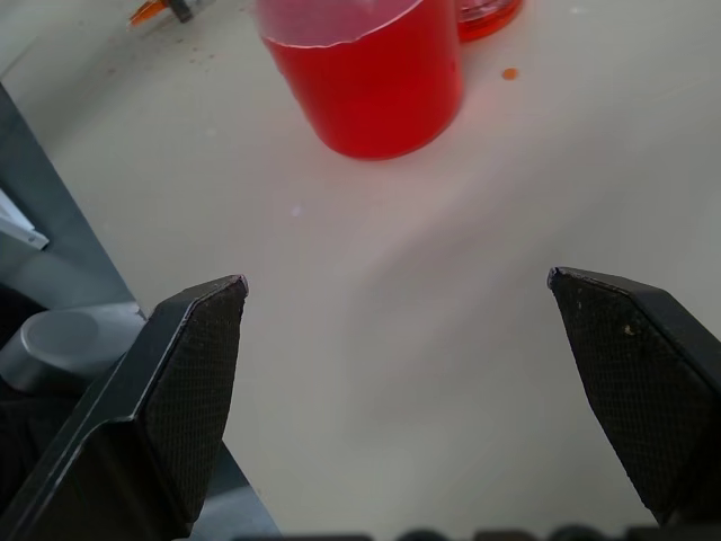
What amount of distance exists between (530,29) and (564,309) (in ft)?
0.612

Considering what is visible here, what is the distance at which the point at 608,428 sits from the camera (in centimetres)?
8.0

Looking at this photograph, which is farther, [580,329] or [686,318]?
[580,329]

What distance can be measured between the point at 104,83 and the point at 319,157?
21.4cm

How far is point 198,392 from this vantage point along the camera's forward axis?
0.071m

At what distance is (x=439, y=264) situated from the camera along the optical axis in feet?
0.571

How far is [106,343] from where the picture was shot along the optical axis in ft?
1.354

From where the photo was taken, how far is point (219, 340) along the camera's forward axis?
3.20 inches

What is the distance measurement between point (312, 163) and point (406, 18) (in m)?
0.080

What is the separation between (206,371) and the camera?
74 millimetres

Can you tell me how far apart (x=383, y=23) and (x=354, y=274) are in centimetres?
9.7

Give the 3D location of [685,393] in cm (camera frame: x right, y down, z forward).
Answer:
(4.7, 1.8, 6.2)

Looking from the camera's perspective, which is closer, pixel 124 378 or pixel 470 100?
pixel 124 378

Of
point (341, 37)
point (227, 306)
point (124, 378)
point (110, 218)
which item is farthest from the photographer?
point (110, 218)

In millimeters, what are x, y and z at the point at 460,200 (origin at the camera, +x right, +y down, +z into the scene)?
(44, -29, 187)

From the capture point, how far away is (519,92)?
0.675 feet

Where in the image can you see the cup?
(367, 79)

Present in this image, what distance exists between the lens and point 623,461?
7.5 cm
